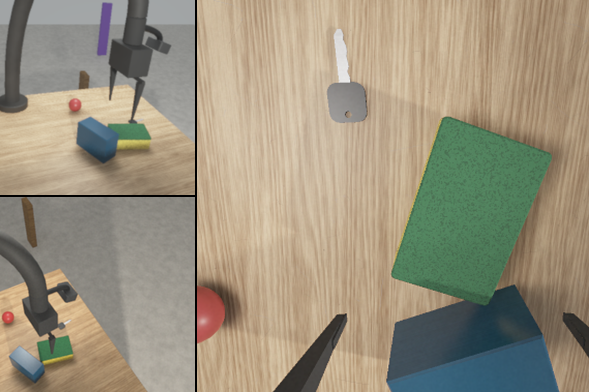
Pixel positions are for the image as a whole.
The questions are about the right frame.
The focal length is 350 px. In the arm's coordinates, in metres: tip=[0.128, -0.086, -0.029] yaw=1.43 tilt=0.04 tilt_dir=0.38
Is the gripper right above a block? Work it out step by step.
Block: at (468, 361)
Spot straight below the gripper: (446, 265)
Error right in the image ≈ 0.010 m
Error up in the image ≈ -0.045 m
Image right, in the arm's axes = (cos(yaw), sin(yaw)) = (cos(1.43), sin(1.43)) = (0.140, 0.990)
Image up, in the arm's axes = (-sin(yaw), cos(yaw)) = (-0.990, 0.140)
Move = error right · image right + error up · image up = 0.010 · (0.140, 0.990) + (-0.045) · (-0.990, 0.140) = (0.046, 0.004) m
Goal = tip + move = (0.128, -0.086) + (0.046, 0.004) = (0.174, -0.082) m
Distance to move = √(0.046² + 0.004²) = 0.046 m
Lined up (within 0.02 m)? 0.046 ≥ 0.02, so no
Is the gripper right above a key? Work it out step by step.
Key: at (346, 89)
Spot straight below the gripper: (446, 265)
Error right in the image ≈ -0.060 m
Error up in the image ≈ 0.104 m
Image right, in the arm's axes = (cos(yaw), sin(yaw)) = (cos(1.43), sin(1.43)) = (0.140, 0.990)
Image up, in the arm's axes = (-sin(yaw), cos(yaw)) = (-0.990, 0.140)
Move = error right · image right + error up · image up = -0.060 · (0.140, 0.990) + 0.104 · (-0.990, 0.140) = (-0.111, -0.045) m
Goal = tip + move = (0.128, -0.086) + (-0.111, -0.045) = (0.017, -0.131) m
Distance to move = √((-0.111)² + (-0.045)²) = 0.120 m
Lined up (within 0.02 m)? 0.120 ≥ 0.02, so no
